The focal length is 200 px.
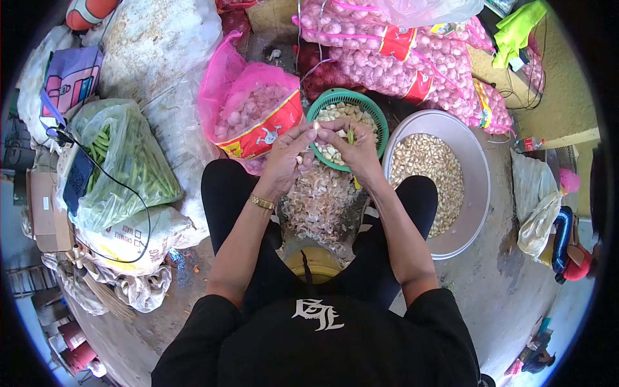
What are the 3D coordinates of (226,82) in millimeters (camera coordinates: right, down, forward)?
(-219, -322, 479)

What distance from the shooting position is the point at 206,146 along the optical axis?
0.500 meters

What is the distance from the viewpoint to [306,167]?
0.337 meters

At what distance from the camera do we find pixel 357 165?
306 mm

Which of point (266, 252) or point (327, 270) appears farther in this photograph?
point (327, 270)

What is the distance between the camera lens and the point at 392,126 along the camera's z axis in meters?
0.765

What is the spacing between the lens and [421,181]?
382 mm

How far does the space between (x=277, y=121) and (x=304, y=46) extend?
1.400 ft

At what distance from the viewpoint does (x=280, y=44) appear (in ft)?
2.531

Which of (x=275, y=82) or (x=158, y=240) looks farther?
(x=275, y=82)

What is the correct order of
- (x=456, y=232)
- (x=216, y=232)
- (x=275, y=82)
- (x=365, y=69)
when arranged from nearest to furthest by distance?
(x=216, y=232), (x=275, y=82), (x=365, y=69), (x=456, y=232)

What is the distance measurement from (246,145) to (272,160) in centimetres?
24.2

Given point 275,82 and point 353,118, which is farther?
point 353,118

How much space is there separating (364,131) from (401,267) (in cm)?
25.0

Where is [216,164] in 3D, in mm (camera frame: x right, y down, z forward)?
(-182, -63, 392)

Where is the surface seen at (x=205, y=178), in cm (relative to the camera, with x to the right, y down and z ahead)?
(-19.8, -3.1, 37.3)

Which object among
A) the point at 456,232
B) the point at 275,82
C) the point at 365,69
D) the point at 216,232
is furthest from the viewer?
the point at 456,232

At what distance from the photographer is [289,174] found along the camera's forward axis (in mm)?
323

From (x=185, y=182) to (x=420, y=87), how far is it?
875mm

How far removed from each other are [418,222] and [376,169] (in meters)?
0.177

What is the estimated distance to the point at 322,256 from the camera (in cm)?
75.5

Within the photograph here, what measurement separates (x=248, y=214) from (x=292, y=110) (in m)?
0.330

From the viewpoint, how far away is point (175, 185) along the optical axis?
1.494ft
